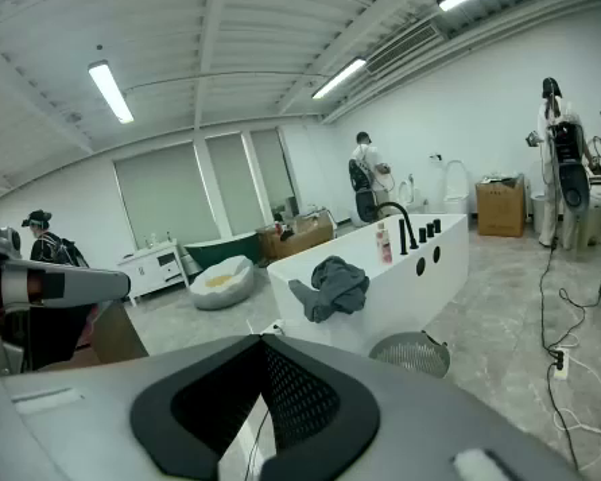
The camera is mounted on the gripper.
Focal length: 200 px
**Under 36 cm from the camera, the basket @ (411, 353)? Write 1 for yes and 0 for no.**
0

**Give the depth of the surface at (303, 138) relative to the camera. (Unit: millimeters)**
4350 mm.

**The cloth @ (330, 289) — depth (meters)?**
0.764 m.

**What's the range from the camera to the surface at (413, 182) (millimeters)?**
3474 mm.

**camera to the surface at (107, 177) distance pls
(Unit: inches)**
99.6 in.

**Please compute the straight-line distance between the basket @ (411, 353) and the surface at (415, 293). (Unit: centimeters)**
36.8 cm.

